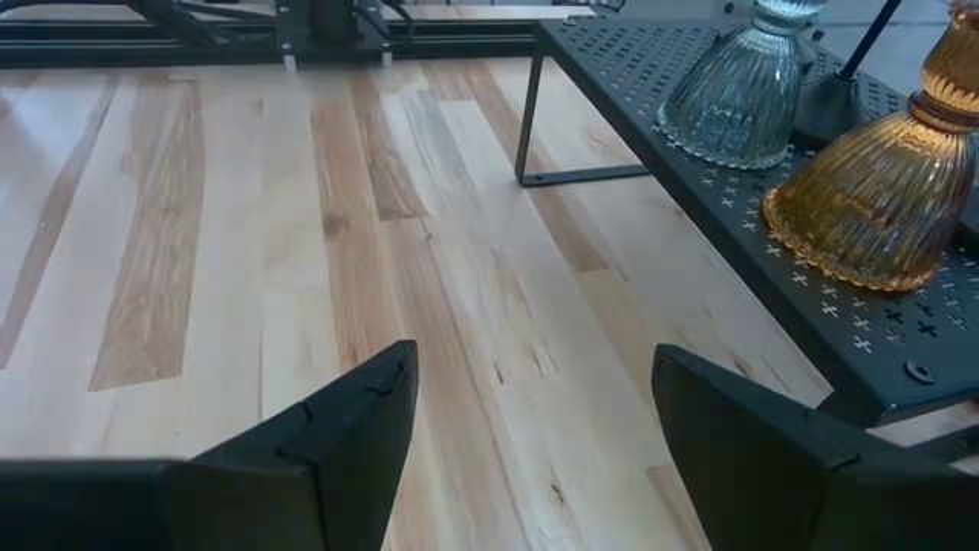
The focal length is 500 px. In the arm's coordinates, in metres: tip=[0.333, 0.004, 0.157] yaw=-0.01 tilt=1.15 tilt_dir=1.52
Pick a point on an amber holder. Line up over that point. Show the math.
Amber holder: at (872, 184)
Spot straight below the gripper: below the picture
Offset right in the picture ≈ 0.134 m
Offset up in the picture ≈ 0.093 m
Picture right, in the arm's axes = (cos(yaw), sin(yaw)) = (cos(-0.01), sin(-0.01)) = (1.000, -0.010)
Picture up, in the arm's axes = (-sin(yaw), cos(yaw)) = (0.010, 1.000)
Move = offset right × picture right + offset up × picture up = 0.134 × (1.000, -0.010) + 0.093 × (0.010, 1.000) = (0.135, 0.092) m
Goal = tip + move = (0.333, 0.004) + (0.135, 0.092) = (0.468, 0.096) m
Length of the move = √(0.135² + 0.092²) = 0.163 m
Lined up before moving (within 0.02 m)? 0.163 ≥ 0.02, so no
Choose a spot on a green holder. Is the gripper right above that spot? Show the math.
Green holder: at (750, 92)
Spot straight below the gripper: below the picture
Offset right in the picture ≈ 0.113 m
Offset up in the picture ≈ 0.167 m
Picture right, in the arm's axes = (cos(yaw), sin(yaw)) = (cos(-0.01), sin(-0.01)) = (1.000, -0.010)
Picture up, in the arm's axes = (-sin(yaw), cos(yaw)) = (0.010, 1.000)
Move = offset right × picture right + offset up × picture up = 0.113 × (1.000, -0.010) + 0.167 × (0.010, 1.000) = (0.115, 0.166) m
Goal = tip + move = (0.333, 0.004) + (0.115, 0.166) = (0.448, 0.170) m
Length of the move = √(0.115² + 0.166²) = 0.202 m
Lined up (within 0.02 m)? 0.202 ≥ 0.02, so no
